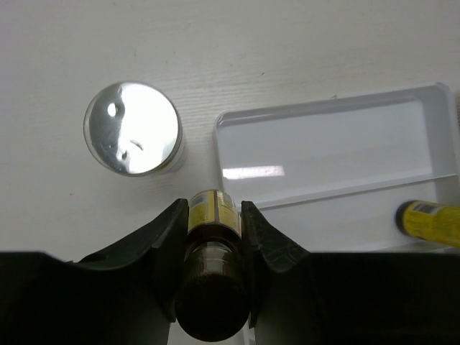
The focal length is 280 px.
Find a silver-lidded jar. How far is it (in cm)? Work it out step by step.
Position in the image: (133, 133)
Edges: (84, 135), (180, 122)
Size in the image = √((180 - 84)² + (135 - 122)²) = 97 px
True size ≈ 5.9 cm
Distance = focal length · true size / size in the image = 280 · 5.9 / 97 = 17.0 cm
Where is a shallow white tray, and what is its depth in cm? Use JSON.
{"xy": [329, 167], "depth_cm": 33.3}
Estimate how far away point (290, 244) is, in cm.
8.9
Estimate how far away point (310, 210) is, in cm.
33.1
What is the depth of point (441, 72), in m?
0.352
